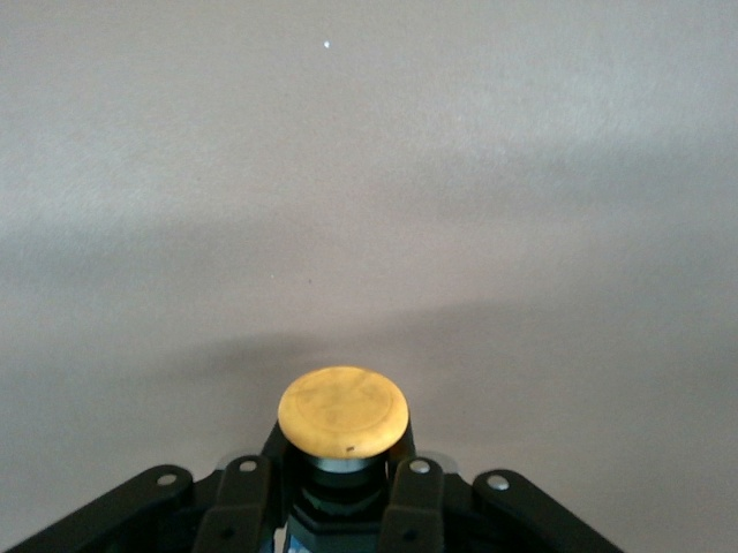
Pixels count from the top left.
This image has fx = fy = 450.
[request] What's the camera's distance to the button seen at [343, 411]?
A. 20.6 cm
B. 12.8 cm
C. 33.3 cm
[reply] B. 12.8 cm
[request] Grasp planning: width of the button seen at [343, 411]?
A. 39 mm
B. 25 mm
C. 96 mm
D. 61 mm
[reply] A. 39 mm
